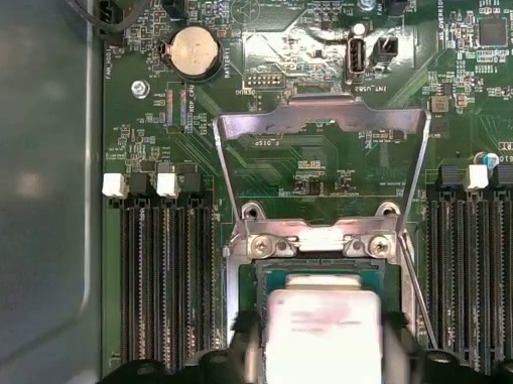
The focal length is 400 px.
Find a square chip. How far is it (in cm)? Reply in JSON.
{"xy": [492, 29], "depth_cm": 16.3}
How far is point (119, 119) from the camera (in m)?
0.166
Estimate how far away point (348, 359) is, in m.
0.152
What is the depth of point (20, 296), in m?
0.122
